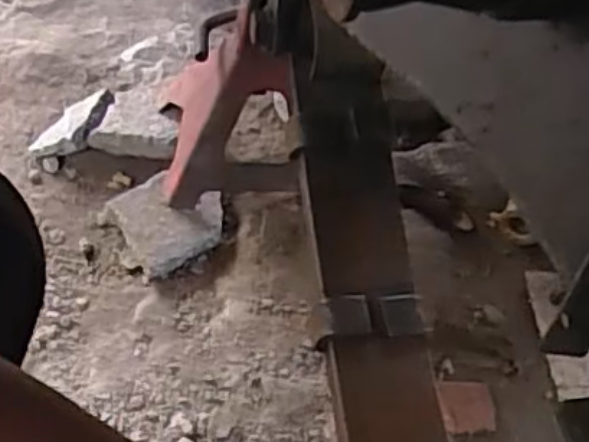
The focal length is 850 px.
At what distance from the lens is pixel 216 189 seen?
89.3cm

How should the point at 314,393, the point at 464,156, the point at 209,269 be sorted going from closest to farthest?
the point at 314,393 → the point at 209,269 → the point at 464,156

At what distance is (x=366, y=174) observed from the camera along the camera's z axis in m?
0.56

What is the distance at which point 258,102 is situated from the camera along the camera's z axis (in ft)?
3.31

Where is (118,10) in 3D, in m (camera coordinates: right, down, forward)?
(-0.241, -0.289, 1.160)

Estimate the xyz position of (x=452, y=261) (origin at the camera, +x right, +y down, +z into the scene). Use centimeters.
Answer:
(16.7, 4.3, 90.5)

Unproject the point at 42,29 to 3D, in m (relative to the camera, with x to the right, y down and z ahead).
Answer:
(-0.333, -0.253, 1.111)

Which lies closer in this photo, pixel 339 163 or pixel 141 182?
pixel 339 163

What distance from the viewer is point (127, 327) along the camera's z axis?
32.51 inches

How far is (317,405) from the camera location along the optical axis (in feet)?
2.54

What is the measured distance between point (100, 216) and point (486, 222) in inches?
16.51

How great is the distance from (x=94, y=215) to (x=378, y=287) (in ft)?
1.49

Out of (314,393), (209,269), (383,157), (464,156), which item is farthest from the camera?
(464,156)

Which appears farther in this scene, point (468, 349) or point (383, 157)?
point (468, 349)

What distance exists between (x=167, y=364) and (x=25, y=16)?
57.2 centimetres

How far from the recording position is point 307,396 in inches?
30.55

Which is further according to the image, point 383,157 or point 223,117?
point 223,117

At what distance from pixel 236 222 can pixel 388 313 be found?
0.40 meters

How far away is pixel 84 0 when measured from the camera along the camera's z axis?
45.69 inches

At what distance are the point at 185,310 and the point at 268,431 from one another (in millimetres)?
154

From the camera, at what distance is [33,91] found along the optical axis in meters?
1.02

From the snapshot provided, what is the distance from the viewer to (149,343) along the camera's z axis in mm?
814

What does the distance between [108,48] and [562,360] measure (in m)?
0.67
